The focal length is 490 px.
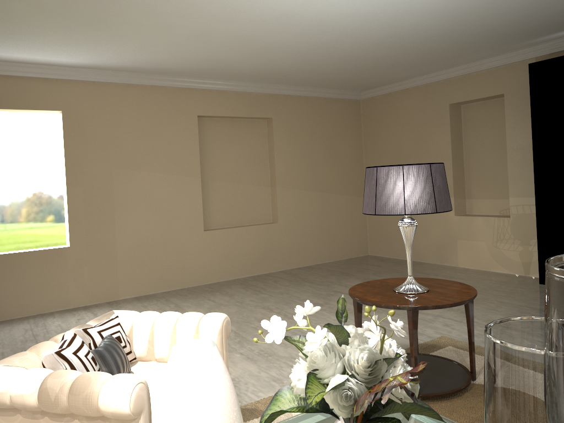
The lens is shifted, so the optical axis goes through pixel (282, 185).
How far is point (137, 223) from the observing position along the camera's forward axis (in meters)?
5.18

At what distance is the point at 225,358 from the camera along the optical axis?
2.18m

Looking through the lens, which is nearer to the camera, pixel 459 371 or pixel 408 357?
pixel 459 371

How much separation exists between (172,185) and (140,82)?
1151 mm

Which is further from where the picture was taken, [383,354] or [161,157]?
[161,157]

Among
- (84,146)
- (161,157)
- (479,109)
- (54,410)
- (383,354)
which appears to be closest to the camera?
(383,354)

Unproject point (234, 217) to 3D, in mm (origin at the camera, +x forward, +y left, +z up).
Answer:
(6002, 586, -393)

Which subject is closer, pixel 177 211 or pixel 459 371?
pixel 459 371

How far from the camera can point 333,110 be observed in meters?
6.74

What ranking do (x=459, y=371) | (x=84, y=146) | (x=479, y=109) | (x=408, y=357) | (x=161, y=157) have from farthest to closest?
1. (x=479, y=109)
2. (x=161, y=157)
3. (x=84, y=146)
4. (x=408, y=357)
5. (x=459, y=371)

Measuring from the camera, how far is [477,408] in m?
2.30

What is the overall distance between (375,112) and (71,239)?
4.23 metres

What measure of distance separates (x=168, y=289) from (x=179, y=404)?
426cm

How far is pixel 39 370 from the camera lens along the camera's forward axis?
5.34 feet

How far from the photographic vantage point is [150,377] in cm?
202

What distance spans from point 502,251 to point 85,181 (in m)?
4.48

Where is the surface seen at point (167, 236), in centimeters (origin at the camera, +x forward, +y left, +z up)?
(537, 126, -56)

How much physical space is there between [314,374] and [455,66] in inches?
204

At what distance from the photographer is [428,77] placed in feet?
19.7

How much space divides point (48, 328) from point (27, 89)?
7.29 ft

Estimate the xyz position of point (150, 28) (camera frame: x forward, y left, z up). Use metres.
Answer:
(3.76, 1.02, 1.21)

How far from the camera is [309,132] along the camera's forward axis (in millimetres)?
6499

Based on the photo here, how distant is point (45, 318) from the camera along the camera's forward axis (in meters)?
4.46
